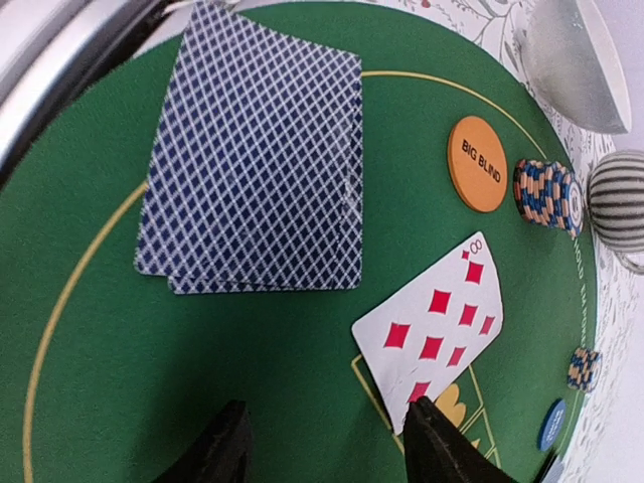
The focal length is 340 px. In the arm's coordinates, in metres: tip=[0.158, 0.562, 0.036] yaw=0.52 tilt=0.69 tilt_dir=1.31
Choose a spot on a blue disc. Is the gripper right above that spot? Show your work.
Blue disc: at (550, 424)
Where the gripper would land: (300, 393)
Error right in the image ≈ 0.225 m
Error up in the image ≈ -0.105 m
Image right, in the arm's axes = (cos(yaw), sin(yaw)) = (cos(0.52), sin(0.52)) = (0.868, 0.497)
Image up, in the arm's axes = (-sin(yaw), cos(yaw)) = (-0.497, 0.868)
Move = error right * image right + error up * image up = 0.225 * (0.868, 0.497) + (-0.105) * (-0.497, 0.868) = (0.247, 0.021) m
Target = tip + move = (0.158, 0.562) + (0.247, 0.021) = (0.405, 0.583) m
Distance to move = sqrt(0.247^2 + 0.021^2) = 0.248 m
Lined up (within 0.02 m)? 0.248 >= 0.02, so no
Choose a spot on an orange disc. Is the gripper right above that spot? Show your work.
Orange disc: at (475, 164)
Where the gripper would land: (300, 393)
Error right in the image ≈ 0.092 m
Error up in the image ≈ 0.088 m
Image right, in the arm's axes = (cos(yaw), sin(yaw)) = (cos(0.52), sin(0.52)) = (0.868, 0.497)
Image up, in the arm's axes = (-sin(yaw), cos(yaw)) = (-0.497, 0.868)
Move = error right * image right + error up * image up = 0.092 * (0.868, 0.497) + 0.088 * (-0.497, 0.868) = (0.036, 0.122) m
Target = tip + move = (0.158, 0.562) + (0.036, 0.122) = (0.194, 0.684) m
Distance to move = sqrt(0.036^2 + 0.122^2) = 0.127 m
Lined up (within 0.02 m)? 0.127 >= 0.02, so no
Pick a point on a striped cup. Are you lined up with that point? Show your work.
Striped cup: at (619, 201)
Where the gripper would land: (300, 393)
Error right in the image ≈ 0.283 m
Error up in the image ≈ 0.081 m
Image right, in the arm's axes = (cos(yaw), sin(yaw)) = (cos(0.52), sin(0.52)) = (0.868, 0.497)
Image up, in the arm's axes = (-sin(yaw), cos(yaw)) = (-0.497, 0.868)
Move = error right * image right + error up * image up = 0.283 * (0.868, 0.497) + 0.081 * (-0.497, 0.868) = (0.205, 0.211) m
Target = tip + move = (0.158, 0.562) + (0.205, 0.211) = (0.363, 0.773) m
Distance to move = sqrt(0.205^2 + 0.211^2) = 0.294 m
Lined up (within 0.02 m)? 0.294 >= 0.02, so no
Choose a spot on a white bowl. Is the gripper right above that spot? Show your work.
White bowl: at (574, 60)
Where the gripper would land: (300, 393)
Error right in the image ≈ 0.156 m
Error up in the image ≈ 0.156 m
Image right, in the arm's axes = (cos(yaw), sin(yaw)) = (cos(0.52), sin(0.52)) = (0.868, 0.497)
Image up, in the arm's axes = (-sin(yaw), cos(yaw)) = (-0.497, 0.868)
Move = error right * image right + error up * image up = 0.156 * (0.868, 0.497) + 0.156 * (-0.497, 0.868) = (0.058, 0.213) m
Target = tip + move = (0.158, 0.562) + (0.058, 0.213) = (0.216, 0.775) m
Distance to move = sqrt(0.058^2 + 0.213^2) = 0.221 m
Lined up (within 0.02 m)? 0.221 >= 0.02, so no
